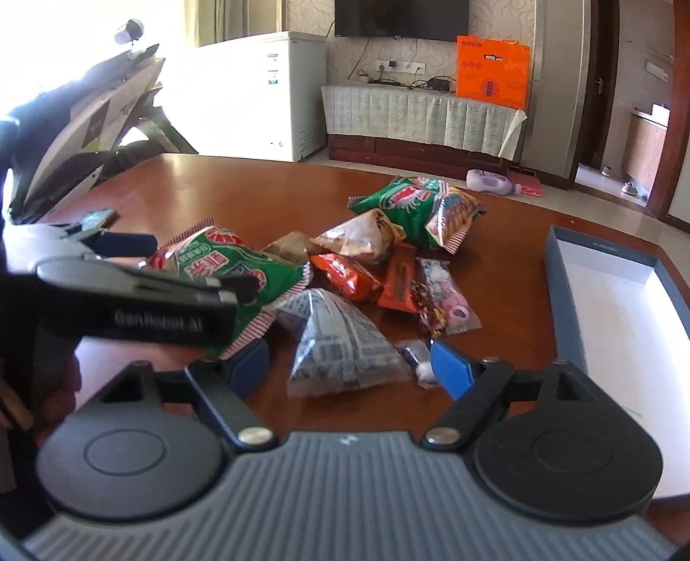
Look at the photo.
Query: Estimate how far from the lens the spot at (x=222, y=266) is.
Result: 228 mm
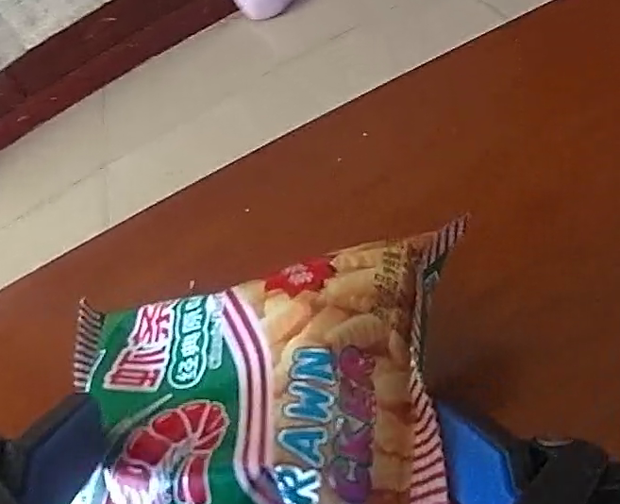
Query: Estimate how far from the lens the spot at (x=242, y=389) is.
Result: 129 mm
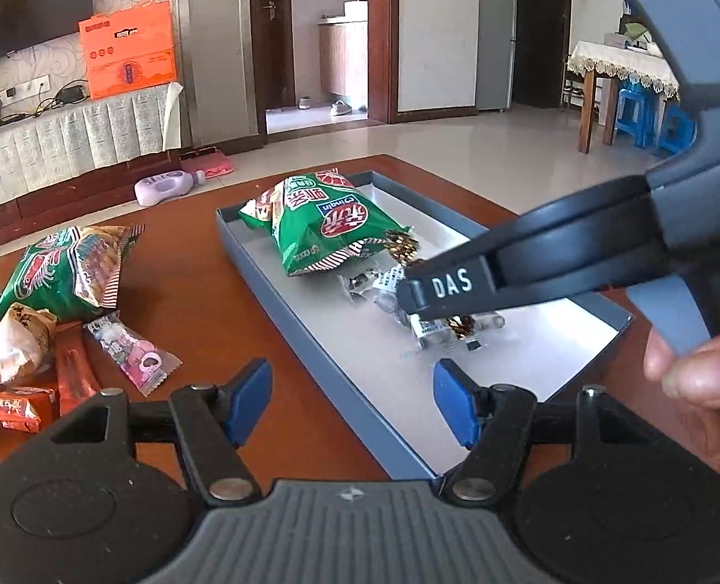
Query: Estimate how far from the lens the spot at (x=254, y=443) is.
Result: 209 mm
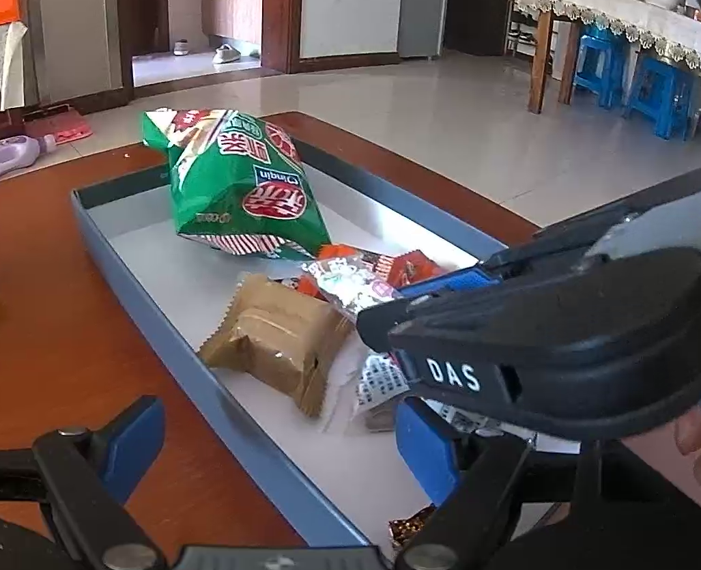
Query: Estimate how far from the lens the spot at (x=612, y=63) is.
Result: 2918 mm
